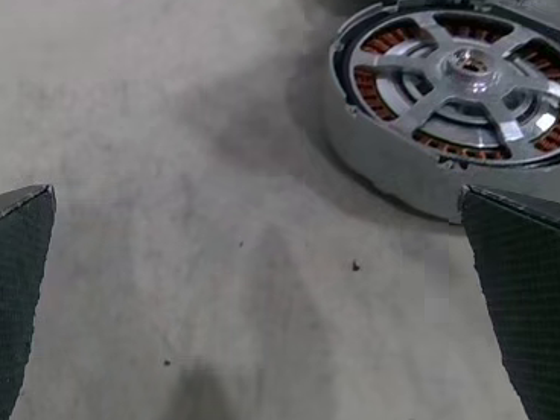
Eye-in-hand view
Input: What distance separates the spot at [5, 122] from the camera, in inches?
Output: 8.5 in
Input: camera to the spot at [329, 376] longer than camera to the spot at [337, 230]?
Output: No
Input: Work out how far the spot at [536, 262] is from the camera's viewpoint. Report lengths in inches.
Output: 3.4 in
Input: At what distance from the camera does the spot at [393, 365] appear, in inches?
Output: 6.7 in
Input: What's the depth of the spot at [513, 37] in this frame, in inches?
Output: 8.7 in
